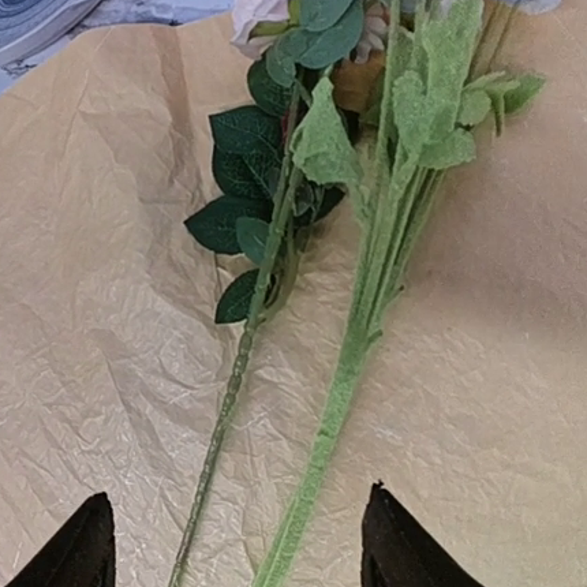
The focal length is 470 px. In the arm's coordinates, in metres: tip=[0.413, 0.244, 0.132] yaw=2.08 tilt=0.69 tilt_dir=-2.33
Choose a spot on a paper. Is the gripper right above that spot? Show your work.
Paper: at (63, 359)
Where the gripper would land: (298, 445)
Gap right in the picture ≈ -0.125 m
Gap up in the picture ≈ 0.041 m
Picture right, in the arm's axes = (cos(yaw), sin(yaw)) = (cos(2.08), sin(2.08)) = (-0.487, 0.873)
Picture up, in the arm's axes = (-sin(yaw), cos(yaw)) = (-0.873, -0.487)
Move = gap right × picture right + gap up × picture up = -0.125 × (-0.487, 0.873) + 0.041 × (-0.873, -0.487) = (0.025, -0.129) m
Target = tip + move = (0.413, 0.244) + (0.025, -0.129) = (0.438, 0.115) m
Length of the move = √(0.025² + (-0.129)²) = 0.131 m
Lined up (within 0.02 m)? 0.131 ≥ 0.02, so no
